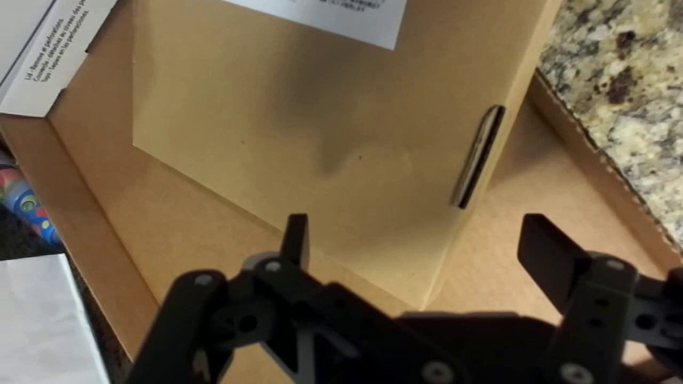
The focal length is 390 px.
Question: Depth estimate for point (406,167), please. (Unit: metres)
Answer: 0.174 metres

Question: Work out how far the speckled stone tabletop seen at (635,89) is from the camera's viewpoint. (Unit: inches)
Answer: 7.3 inches

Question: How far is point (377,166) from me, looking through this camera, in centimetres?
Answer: 18.1 centimetres

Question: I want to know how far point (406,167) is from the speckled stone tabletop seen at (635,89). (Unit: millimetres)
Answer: 117 millimetres

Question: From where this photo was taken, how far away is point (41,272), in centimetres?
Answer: 30.5 centimetres

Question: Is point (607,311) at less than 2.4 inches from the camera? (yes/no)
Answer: No

